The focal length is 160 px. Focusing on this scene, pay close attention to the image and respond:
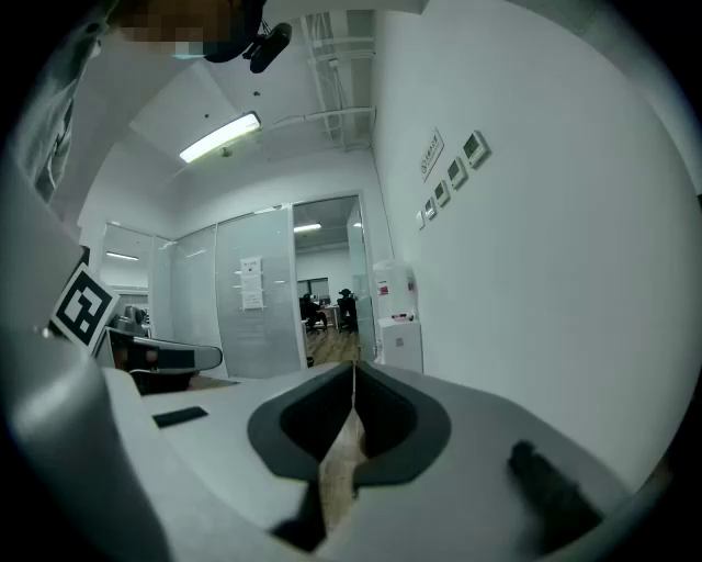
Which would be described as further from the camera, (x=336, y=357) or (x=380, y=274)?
(x=336, y=357)

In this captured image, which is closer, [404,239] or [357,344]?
[404,239]

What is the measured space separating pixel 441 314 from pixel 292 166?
8.683 ft

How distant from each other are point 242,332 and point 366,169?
9.043ft

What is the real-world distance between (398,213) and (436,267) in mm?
716

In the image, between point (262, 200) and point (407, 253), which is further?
point (262, 200)

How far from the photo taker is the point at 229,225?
2.051 m

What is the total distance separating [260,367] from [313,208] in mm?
2397

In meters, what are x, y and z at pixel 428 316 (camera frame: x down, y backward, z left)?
(0.221, -0.972, -0.458)

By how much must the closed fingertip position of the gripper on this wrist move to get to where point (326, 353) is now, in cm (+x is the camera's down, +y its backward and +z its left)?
(135.0, -292.1, 53.8)

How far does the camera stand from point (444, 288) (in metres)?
0.733

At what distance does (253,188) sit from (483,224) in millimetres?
2809

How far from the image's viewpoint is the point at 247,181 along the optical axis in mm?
2102

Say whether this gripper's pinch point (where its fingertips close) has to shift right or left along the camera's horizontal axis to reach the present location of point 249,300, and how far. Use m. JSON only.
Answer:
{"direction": "left", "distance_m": 1.368}

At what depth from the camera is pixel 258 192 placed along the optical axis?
6.790ft

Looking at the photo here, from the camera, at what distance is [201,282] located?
202.5 centimetres

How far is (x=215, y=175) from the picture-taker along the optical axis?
2171 mm

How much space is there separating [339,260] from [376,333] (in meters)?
3.377

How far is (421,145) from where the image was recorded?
2.206 feet

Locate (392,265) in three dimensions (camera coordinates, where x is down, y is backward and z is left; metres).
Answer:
(-0.115, -1.161, -0.267)

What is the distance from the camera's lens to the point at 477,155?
1.135ft

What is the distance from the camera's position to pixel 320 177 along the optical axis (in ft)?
6.680

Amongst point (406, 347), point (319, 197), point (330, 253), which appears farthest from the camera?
point (330, 253)

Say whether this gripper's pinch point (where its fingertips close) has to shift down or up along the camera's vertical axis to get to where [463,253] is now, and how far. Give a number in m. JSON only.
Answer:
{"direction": "up", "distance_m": 0.159}

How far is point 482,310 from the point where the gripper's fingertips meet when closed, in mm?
571

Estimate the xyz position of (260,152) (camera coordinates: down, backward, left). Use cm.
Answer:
(-215.1, -213.1, 156.5)

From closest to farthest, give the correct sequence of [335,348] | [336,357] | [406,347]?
[406,347]
[336,357]
[335,348]
